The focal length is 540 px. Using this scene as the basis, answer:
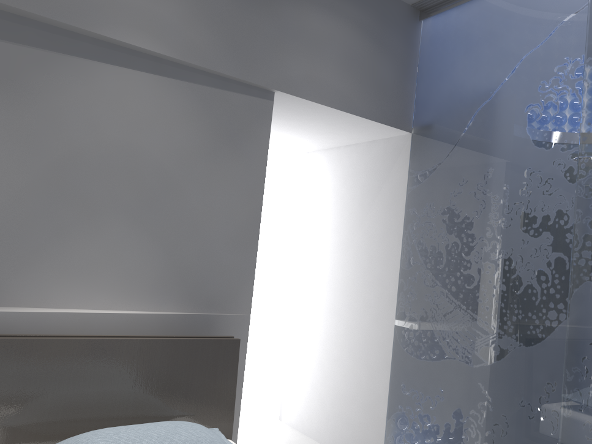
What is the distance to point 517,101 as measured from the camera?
2.62 meters

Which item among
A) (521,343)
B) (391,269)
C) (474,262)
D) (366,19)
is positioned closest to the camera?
(521,343)

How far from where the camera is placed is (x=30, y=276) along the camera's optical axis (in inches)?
82.1

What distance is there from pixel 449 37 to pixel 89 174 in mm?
2068

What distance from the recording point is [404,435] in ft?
9.68

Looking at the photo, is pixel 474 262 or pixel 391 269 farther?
pixel 391 269

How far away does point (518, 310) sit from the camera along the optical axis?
2.48m

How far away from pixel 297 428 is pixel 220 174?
6.96 feet

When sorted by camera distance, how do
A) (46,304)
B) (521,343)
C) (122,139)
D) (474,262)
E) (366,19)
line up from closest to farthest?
1. (46,304)
2. (122,139)
3. (521,343)
4. (474,262)
5. (366,19)

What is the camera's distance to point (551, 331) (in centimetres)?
234

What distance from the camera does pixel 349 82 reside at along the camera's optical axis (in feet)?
9.64

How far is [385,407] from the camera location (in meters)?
3.13

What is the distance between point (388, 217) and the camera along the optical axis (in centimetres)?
330

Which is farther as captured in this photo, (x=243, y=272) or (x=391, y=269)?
(x=391, y=269)

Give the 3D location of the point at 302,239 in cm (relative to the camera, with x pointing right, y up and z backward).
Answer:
(5, -13, -404)

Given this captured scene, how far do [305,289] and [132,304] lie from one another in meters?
1.79

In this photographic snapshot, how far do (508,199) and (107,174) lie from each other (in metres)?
1.83

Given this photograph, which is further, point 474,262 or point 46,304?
point 474,262

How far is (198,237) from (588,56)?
6.16ft

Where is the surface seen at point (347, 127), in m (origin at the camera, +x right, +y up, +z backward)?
(0.31, 0.57, -3.23)

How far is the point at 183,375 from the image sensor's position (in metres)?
2.19

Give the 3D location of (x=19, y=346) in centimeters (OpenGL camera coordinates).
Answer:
(-95, -43, -187)

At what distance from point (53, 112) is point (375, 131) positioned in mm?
1838
